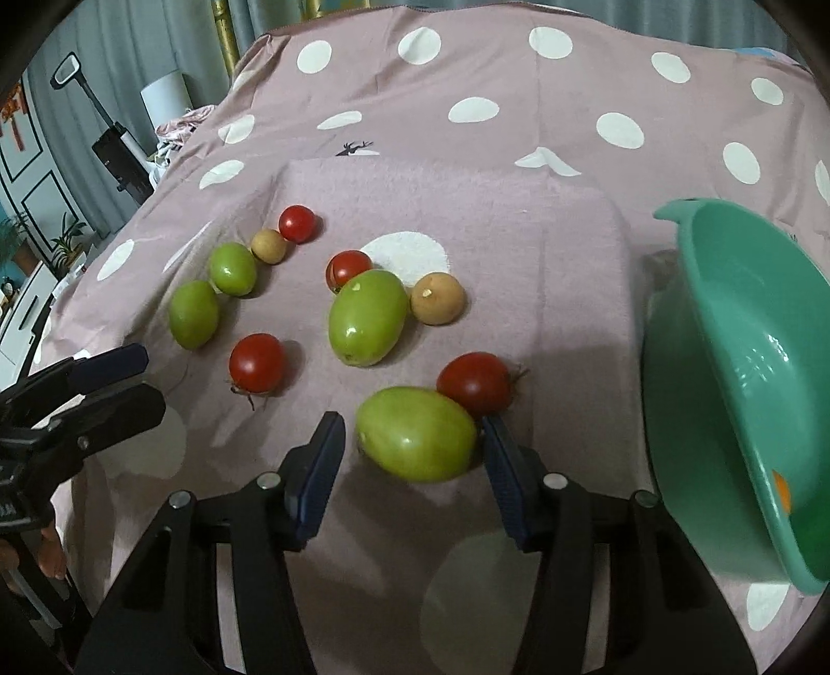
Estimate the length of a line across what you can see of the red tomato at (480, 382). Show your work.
Actual size ≈ 2.9 cm
Edge pixels: (452, 361), (510, 404)
Apparent size = √((510 − 452)² + (404 − 361)²) = 72 px
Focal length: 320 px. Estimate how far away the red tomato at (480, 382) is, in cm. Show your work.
Distance = focal length × actual size / apparent size = 320 × 2.9 / 72 = 12.9 cm
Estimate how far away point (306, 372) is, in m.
0.157
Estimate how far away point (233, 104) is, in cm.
39.1
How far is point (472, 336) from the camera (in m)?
0.155
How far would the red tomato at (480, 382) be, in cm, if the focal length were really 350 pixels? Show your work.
Distance = focal length × actual size / apparent size = 350 × 2.9 / 72 = 14.1 cm
